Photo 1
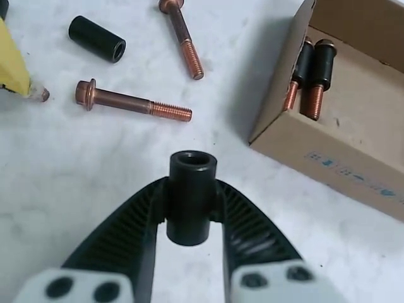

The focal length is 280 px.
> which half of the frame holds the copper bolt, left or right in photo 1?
Left.
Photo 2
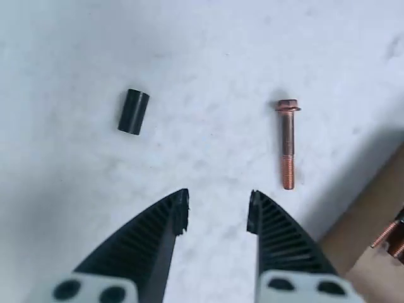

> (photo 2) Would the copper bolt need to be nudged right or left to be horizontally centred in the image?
Left.
